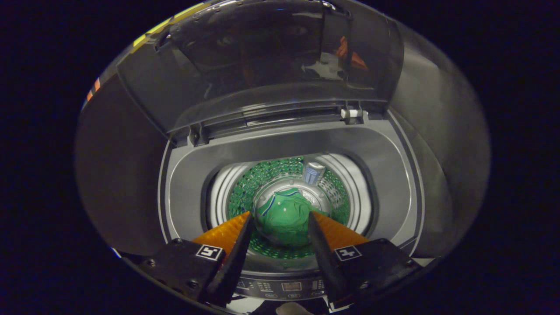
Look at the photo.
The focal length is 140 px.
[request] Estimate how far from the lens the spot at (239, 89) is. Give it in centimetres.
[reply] It's roughly 14.3 centimetres from the lens.
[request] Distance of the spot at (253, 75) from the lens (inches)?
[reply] 5.1 inches or so.
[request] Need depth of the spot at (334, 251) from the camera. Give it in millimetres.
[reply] Looks like 68 millimetres.
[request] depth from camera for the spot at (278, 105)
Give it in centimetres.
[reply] It's roughly 16.5 centimetres from the lens.
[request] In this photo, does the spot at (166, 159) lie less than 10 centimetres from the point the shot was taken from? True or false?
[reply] False
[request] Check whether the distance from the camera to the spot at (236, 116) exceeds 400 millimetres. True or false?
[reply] False
